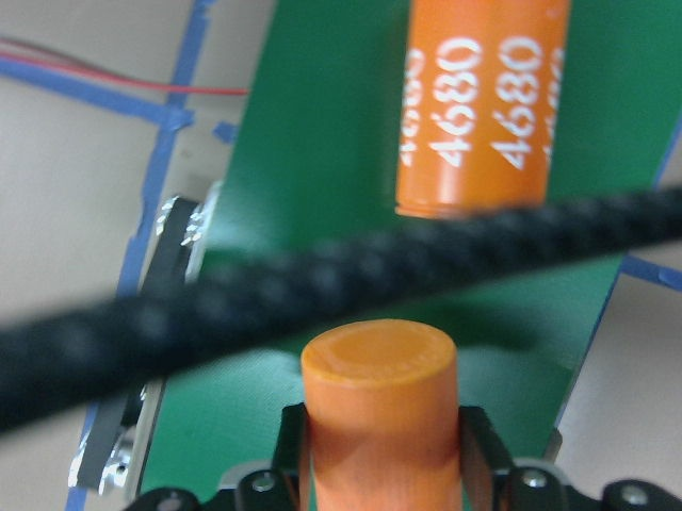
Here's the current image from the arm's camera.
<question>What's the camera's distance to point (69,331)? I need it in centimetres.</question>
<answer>12.3 cm</answer>
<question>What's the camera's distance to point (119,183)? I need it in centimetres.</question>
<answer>26.3 cm</answer>
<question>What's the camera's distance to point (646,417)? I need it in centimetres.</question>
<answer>28.5 cm</answer>
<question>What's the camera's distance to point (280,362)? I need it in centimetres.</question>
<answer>19.5 cm</answer>
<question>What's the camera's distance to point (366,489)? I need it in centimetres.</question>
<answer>10.9 cm</answer>
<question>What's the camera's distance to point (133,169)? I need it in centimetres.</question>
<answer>26.2 cm</answer>
